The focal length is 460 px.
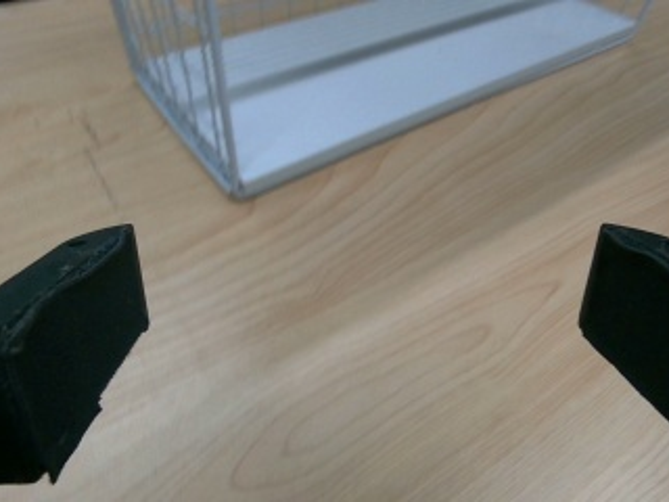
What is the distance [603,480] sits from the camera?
16.8 centimetres

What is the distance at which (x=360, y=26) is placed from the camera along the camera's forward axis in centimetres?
36.8

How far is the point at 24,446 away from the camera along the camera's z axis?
0.061 metres

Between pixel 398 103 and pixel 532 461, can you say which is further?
pixel 398 103

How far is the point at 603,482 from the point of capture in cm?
16.7

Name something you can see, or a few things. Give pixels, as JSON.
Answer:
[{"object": "wire rack", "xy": [228, 157]}]

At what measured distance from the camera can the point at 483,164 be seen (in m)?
0.283

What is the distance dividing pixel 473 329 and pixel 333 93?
183mm

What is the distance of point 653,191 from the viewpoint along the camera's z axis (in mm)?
276

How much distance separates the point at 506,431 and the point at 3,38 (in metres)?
0.447

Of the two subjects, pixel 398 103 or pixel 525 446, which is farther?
pixel 398 103

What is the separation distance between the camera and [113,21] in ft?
1.264

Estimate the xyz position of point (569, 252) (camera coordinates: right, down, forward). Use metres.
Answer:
(0.124, 0.001, 0.240)

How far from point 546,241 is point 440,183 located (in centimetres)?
6.8

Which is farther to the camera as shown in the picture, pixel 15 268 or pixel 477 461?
pixel 15 268

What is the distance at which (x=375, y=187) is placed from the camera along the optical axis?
265 millimetres

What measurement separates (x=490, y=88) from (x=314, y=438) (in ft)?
0.891

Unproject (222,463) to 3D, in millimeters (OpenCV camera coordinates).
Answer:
(-41, 78, 165)
